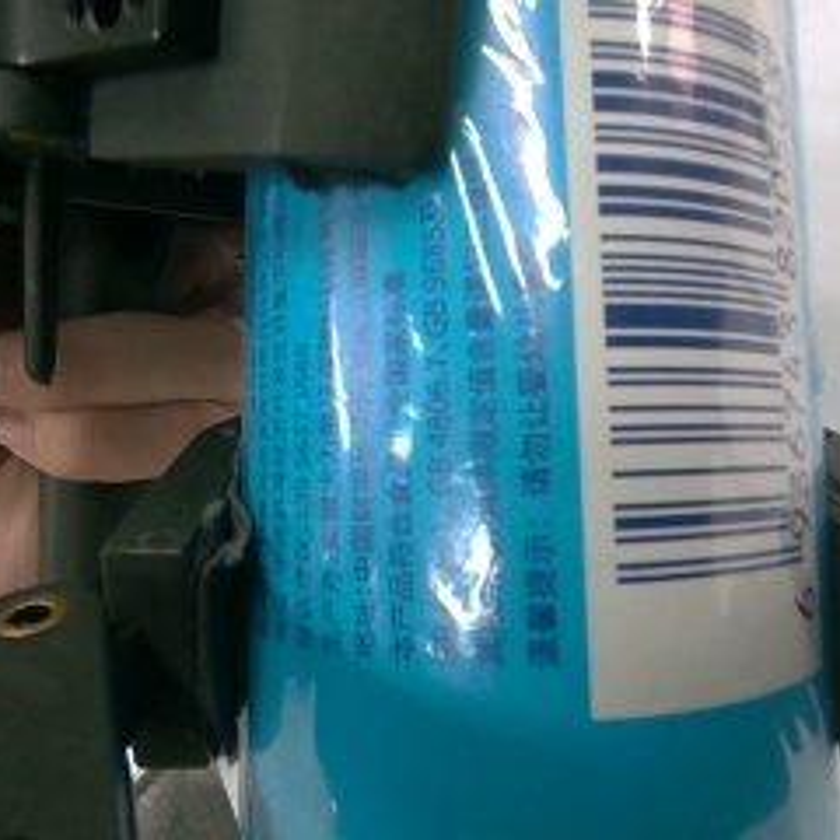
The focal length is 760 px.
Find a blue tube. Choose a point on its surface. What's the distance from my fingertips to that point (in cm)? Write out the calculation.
Where the fingertips would meet: pixel (503, 463), depth ≈ 11.2 cm
Blue tube: pixel (533, 449), depth ≈ 6.2 cm
Ahead = object depth - fingertip depth = 6.2 - 11.2 = -5.0 cm
Right of the fingertips ≈ -0.1 cm
Down from the fingertips ≈ -0.4 cm
Total distance = √(ahead² + right² + down²) = √((-5.0)² + (-0.1)² + (-0.4)²) = 5.0 cm
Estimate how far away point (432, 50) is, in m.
0.068
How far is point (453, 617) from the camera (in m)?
0.063
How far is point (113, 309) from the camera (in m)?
0.149
